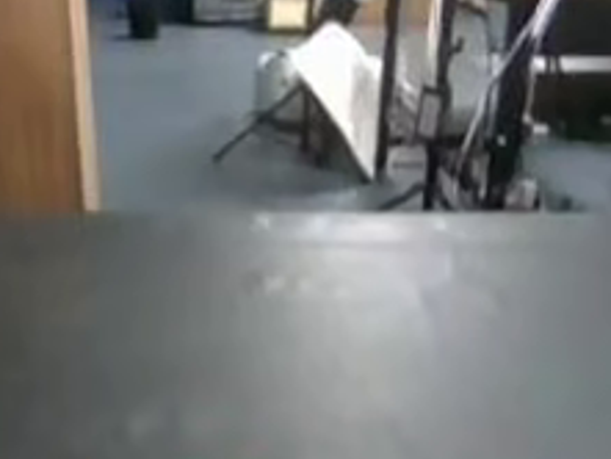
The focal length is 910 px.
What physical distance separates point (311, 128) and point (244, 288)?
121.55 inches

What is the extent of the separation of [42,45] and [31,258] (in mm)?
548

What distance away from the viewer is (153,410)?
34.2 centimetres

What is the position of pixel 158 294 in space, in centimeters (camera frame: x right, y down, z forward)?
(-7.2, 3.2, 43.7)

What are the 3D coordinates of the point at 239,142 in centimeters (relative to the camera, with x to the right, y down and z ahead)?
(-26.8, -33.4, 356.9)

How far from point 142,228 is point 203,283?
0.085m

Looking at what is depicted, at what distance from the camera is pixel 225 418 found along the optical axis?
34.0 cm

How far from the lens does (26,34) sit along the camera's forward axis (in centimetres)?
98.9

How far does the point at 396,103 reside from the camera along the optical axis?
11.006 ft

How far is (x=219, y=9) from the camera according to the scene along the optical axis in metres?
6.059

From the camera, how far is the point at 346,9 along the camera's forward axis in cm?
378.8

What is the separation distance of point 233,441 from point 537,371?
13.8cm

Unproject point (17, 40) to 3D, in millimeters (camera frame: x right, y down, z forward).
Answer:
(-328, -215, 1017)

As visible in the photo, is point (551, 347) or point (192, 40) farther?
point (192, 40)

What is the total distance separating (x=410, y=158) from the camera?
3404 millimetres

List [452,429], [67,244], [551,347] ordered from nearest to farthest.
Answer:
[452,429], [551,347], [67,244]

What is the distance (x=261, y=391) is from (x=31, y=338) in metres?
0.108

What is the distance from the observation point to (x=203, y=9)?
6103mm

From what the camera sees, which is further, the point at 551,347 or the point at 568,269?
the point at 568,269

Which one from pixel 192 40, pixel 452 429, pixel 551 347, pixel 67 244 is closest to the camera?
pixel 452 429

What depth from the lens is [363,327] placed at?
0.418 metres

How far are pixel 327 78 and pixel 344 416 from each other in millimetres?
2903

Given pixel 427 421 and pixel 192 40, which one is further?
pixel 192 40
